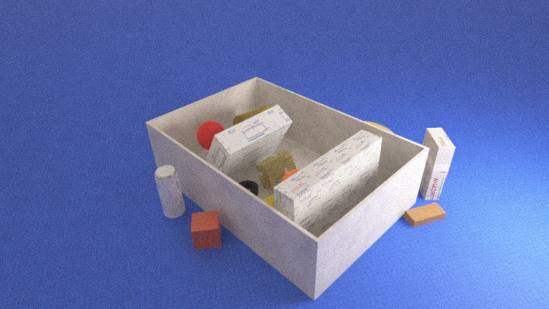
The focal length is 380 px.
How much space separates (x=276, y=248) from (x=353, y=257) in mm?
175

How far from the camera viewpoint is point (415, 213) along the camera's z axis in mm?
920

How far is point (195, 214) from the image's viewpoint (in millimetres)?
879

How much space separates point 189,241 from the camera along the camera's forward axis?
89.1cm

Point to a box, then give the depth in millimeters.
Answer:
(248, 141), 953 millimeters

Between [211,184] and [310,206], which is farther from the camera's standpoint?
[211,184]

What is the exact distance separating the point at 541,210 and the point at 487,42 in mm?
1289

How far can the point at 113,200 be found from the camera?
3.338 feet

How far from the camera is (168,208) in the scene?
0.930 metres

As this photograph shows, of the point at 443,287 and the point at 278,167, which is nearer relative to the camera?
the point at 443,287

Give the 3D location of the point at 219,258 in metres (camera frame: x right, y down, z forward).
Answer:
(-0.123, 0.232, 0.849)

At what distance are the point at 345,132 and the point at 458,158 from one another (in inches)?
14.62

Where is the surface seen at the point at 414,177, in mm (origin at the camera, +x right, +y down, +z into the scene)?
(330, 54, 893)

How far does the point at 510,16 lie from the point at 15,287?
2.710 metres

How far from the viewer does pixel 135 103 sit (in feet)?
4.848

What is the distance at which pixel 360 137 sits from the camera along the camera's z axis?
2.918ft

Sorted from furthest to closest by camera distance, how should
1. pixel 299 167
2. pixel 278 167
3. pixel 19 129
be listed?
pixel 19 129 > pixel 299 167 > pixel 278 167

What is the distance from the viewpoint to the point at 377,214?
0.813 metres
